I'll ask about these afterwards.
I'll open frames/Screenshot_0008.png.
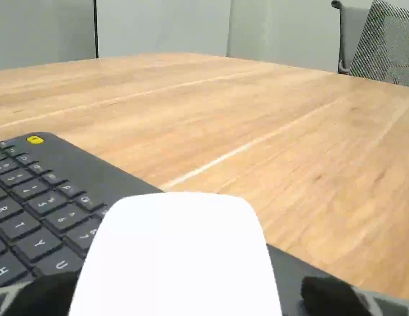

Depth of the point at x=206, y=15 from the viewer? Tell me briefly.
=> I'd say 2584 millimetres.
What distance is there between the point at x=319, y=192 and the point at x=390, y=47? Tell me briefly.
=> Somewhere around 769 millimetres.
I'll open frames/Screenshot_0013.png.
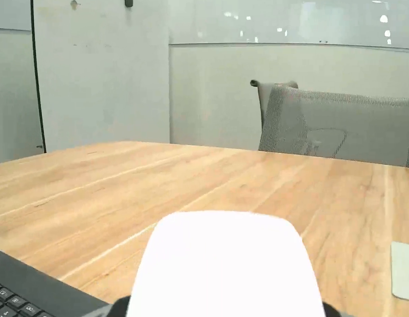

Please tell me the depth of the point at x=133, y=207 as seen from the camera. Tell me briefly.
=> The depth is 473 millimetres.
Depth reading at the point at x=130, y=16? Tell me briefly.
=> Roughly 2512 millimetres.
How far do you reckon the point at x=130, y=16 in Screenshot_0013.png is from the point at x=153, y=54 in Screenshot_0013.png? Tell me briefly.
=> roughly 363 millimetres
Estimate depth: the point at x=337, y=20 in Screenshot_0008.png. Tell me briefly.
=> I'd say 2504 millimetres.
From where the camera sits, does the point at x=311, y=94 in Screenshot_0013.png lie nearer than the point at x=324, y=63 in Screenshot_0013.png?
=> Yes.
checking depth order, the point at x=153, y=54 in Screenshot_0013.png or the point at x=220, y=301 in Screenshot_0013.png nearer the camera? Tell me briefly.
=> It looks like the point at x=220, y=301 in Screenshot_0013.png is nearer.
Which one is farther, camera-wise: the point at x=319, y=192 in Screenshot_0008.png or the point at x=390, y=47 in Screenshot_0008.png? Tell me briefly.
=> It's the point at x=390, y=47 in Screenshot_0008.png.
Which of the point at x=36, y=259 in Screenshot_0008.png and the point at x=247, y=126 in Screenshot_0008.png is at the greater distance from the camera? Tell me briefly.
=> The point at x=247, y=126 in Screenshot_0008.png is deeper.
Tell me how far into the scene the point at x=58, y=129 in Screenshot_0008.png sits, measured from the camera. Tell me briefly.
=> Approximately 322 millimetres.
